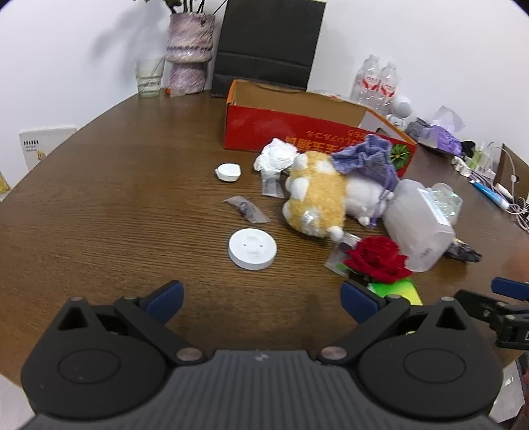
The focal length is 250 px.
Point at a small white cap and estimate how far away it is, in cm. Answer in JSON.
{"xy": [252, 248], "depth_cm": 20.8}
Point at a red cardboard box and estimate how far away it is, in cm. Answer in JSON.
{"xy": [261, 112], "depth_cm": 32.1}
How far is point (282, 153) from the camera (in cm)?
30.7
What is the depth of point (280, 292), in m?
0.19
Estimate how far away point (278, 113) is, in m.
0.32
